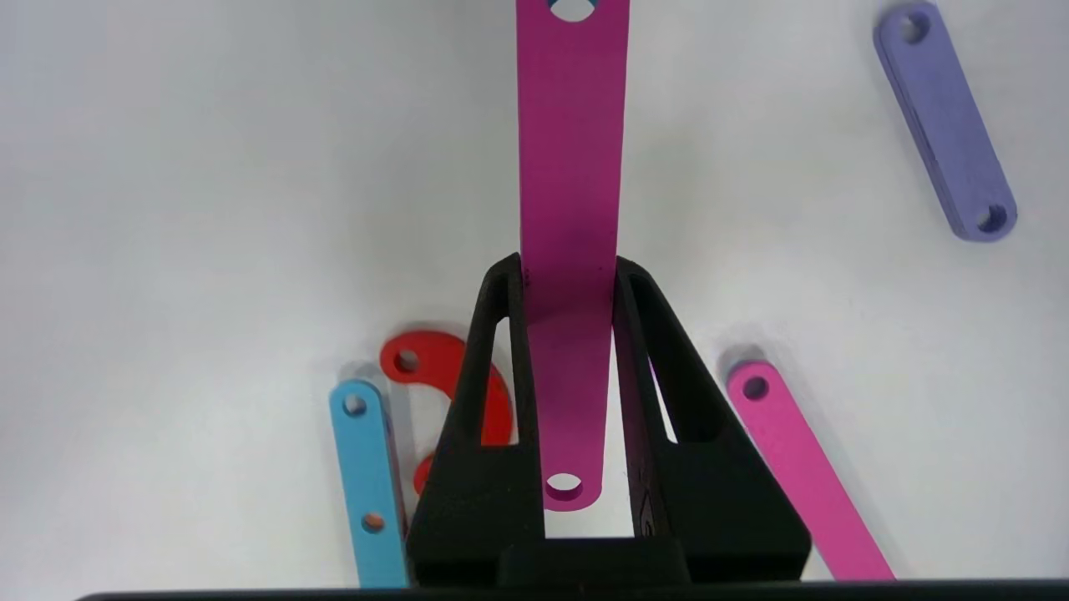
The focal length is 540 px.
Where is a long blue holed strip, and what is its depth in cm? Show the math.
Location: (362, 436)
Edge pixels: (343, 488), (398, 480)
Size in the image = √((398 - 343)² + (488 - 480)²) = 56 px
Actual size ≈ 2.2 cm
Depth = focal length · actual size / size in the image = 540 · 2.2 / 56 = 21.2 cm
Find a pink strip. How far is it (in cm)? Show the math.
Location: (558, 293)
Edge pixels: (521, 255), (615, 255)
Size in the image = 615 - 521 = 94 px
Actual size ≈ 2.1 cm
Depth = focal length · actual size / size in the image = 540 · 2.1 / 94 = 12.1 cm
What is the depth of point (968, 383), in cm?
20.2
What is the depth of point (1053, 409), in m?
0.202
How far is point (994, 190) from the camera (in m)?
0.183
